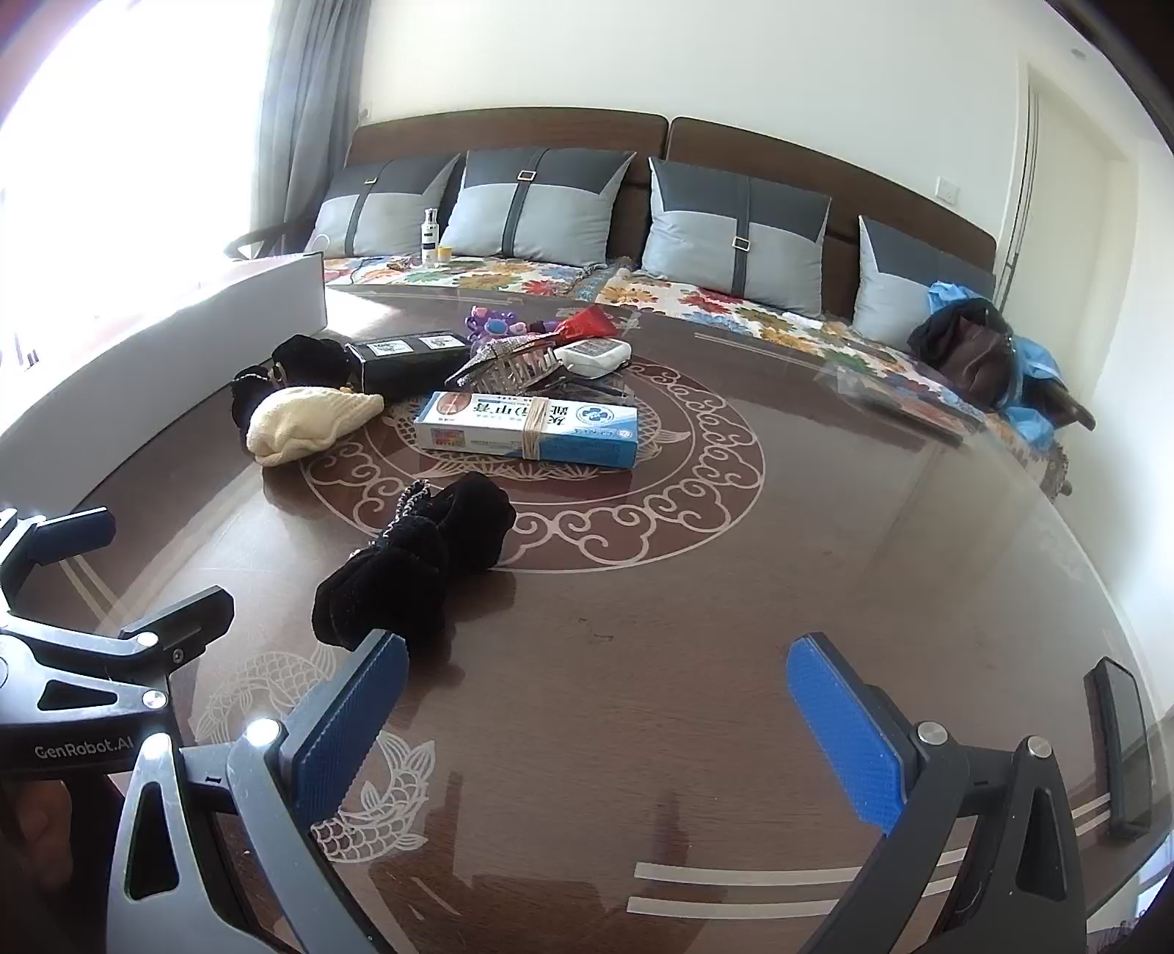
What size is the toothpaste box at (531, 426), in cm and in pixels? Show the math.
Actual size ~ 14.2 cm
Edges: (417, 416), (637, 437)
Apparent size = sqrt((637 - 417)**2 + (437 - 416)**2) = 221 px
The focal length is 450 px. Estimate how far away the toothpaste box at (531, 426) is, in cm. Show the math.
Depth = focal length * actual size / apparent size = 450 * 14.2 / 221 = 28.9 cm
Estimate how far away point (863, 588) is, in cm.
23.0
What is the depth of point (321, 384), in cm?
29.6
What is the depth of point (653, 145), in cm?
114.5
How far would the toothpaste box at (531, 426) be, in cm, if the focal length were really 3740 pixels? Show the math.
Depth = focal length * actual size / apparent size = 3740 * 14.2 / 221 = 240.3 cm
